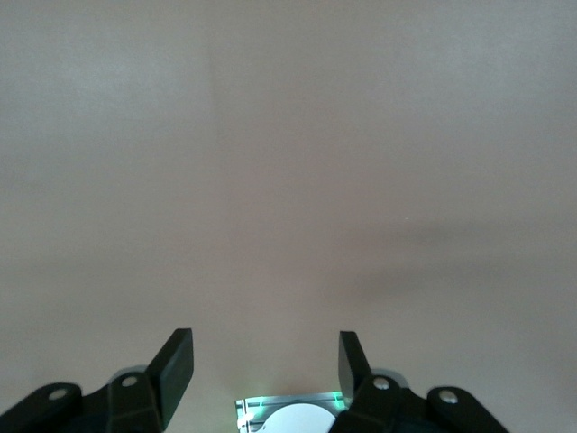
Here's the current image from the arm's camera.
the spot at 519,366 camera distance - 60.7 cm
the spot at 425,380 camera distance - 60.7 cm
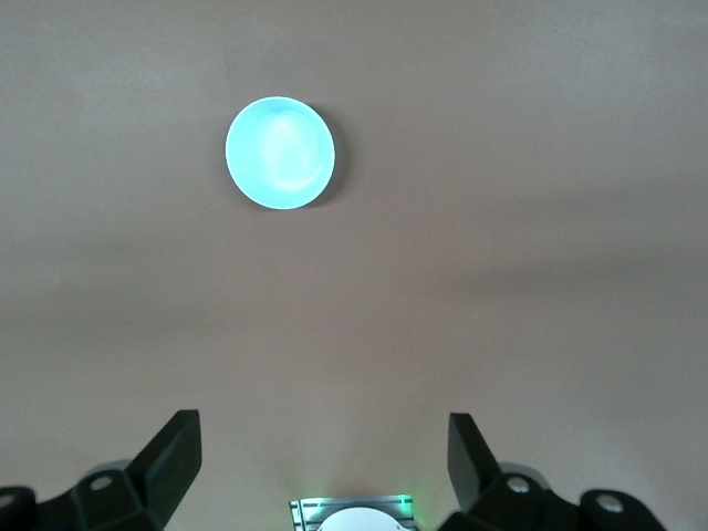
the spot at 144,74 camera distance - 48.3 cm
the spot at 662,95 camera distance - 47.6 cm
